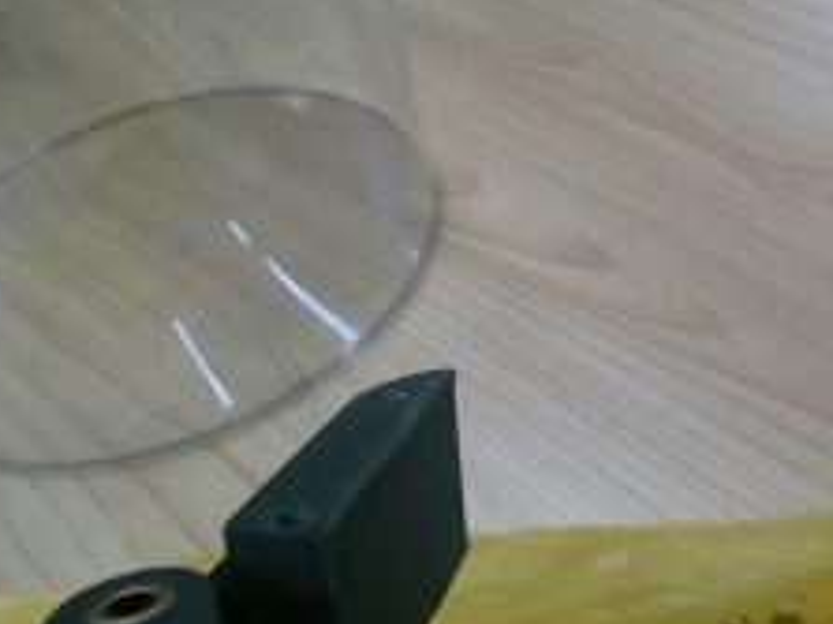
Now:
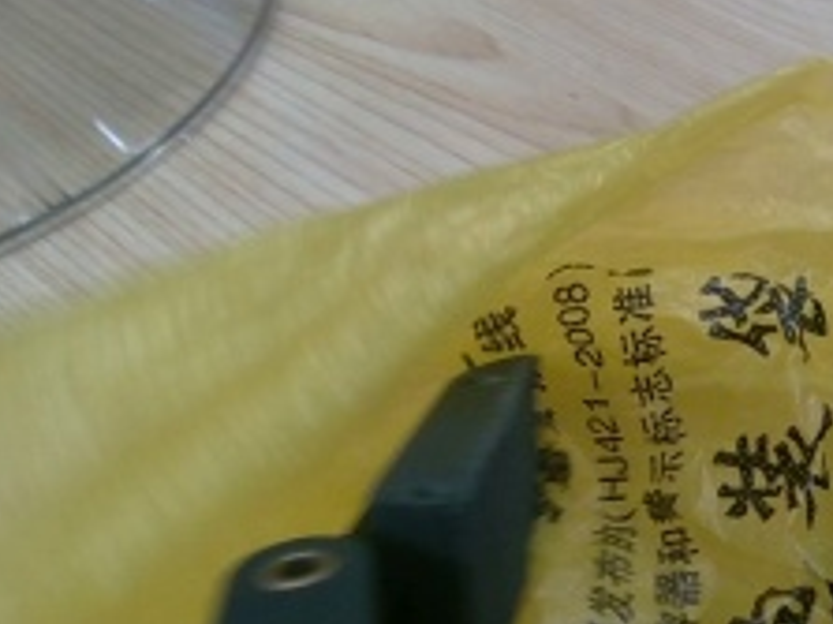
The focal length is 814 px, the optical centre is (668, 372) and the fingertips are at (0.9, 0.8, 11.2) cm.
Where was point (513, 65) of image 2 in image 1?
[622, 273]
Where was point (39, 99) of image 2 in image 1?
[278, 301]
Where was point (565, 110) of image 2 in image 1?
[664, 309]
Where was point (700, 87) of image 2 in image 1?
[763, 291]
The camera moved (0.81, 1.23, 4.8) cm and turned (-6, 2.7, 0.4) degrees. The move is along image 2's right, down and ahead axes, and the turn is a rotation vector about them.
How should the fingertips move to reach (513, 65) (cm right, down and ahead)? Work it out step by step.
Same point in image 1: (622, 273)
Lens distortion: small
Without the rotation = (622, 273) rotated by (6, -2.7, -0.4) degrees = (581, 185)
Shift in y = 185 - 65 = 120 px
Pixels from centre = 185 - 372 = -187 px
Depth = (focal length × move down - pixels from centre × move ahead) / shift = (814 × 1.23 - (-187) × 4.8) / 120 = (1001.22 - (-897.6)) / 120 = 1898.82 / 120 = 15.8 cm
Right of the camera = (x - centre x) × depth / focal length = (513 - 668) × 15.8 / 814 = -3.0 cm
Down from the camera = (y - centre y) × depth / focal length = (65 - 372) × 15.8 / 814 = -6.0 cm
From the fingertips = (right, down, depth) - fingertips = (-3.0, -6.0, 15.8) - (0.9, 0.8, 11.2) = (-3.9, -6.8, 4.6) cm
If I closed now, would that point be between the fingertips? no
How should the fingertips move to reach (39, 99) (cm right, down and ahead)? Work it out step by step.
Same point in image 1: (278, 301)
Lens distortion: small
Without the rotation = (278, 301) rotated by (6, -2.7, -0.4) degrees = (223, 214)
Shift in x = 223 - 39 = 184 px
Pixels from centre = 223 - 668 = -445 px
Depth = (focal length × move right - pixels from centre × move ahead) / shift = (814 × 0.81 - (-445) × 4.8) / 184 = (659.34 - (-2136)) / 184 = 2795.34 / 184 = 15.2 cm
Right of the camera ≈ -11.9 cm
Down from the camera ≈ -5.2 cm
From the fingertips = (right, down, depth) - fingertips = (-11.9, -5.2, 15.2) - (0.9, 0.8, 11.2) = (-12.8, -6.0, 4.0) cm
If I closed now, would that point be between the fingertips? no
